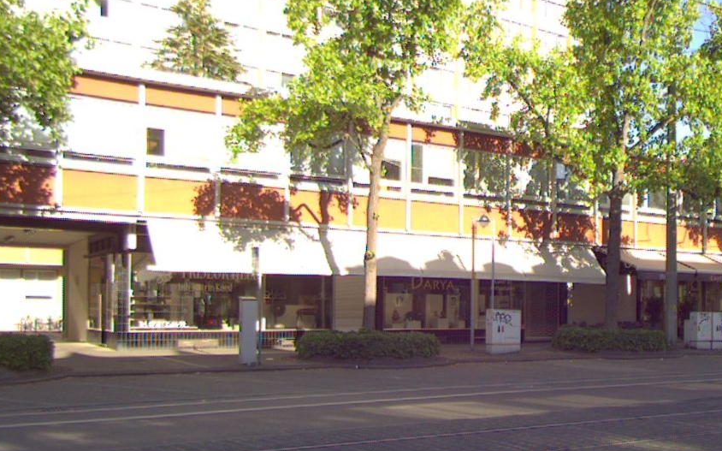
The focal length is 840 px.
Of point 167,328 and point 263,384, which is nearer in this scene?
point 263,384

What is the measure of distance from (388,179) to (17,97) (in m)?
12.2

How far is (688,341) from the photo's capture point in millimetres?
30949

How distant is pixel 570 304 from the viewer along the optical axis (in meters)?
35.8

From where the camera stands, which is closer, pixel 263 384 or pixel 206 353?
pixel 263 384

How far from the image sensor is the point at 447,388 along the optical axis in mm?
15806

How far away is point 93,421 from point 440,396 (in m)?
5.52

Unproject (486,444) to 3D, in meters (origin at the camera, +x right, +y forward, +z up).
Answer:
(1.26, 8.25, -2.11)

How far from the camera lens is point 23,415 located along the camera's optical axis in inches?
491

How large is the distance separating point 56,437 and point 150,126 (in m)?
22.5

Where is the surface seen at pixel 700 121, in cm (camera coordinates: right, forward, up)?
(1240, 2978, 370)

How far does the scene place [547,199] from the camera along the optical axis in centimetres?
3321

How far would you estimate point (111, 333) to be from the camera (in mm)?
27354

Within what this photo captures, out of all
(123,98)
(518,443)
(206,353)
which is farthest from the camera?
(123,98)

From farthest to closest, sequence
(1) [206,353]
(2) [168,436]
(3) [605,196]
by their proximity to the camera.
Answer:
(3) [605,196] > (1) [206,353] > (2) [168,436]

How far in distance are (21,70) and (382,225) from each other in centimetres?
1386

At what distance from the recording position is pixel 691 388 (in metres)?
14.8

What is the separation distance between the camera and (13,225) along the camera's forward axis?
3070cm

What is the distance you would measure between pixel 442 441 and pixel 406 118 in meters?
22.4

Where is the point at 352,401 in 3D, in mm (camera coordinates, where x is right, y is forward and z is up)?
(-106, 13371, -2696)

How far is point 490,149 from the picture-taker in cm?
3226

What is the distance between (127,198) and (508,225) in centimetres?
1386

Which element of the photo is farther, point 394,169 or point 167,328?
point 394,169
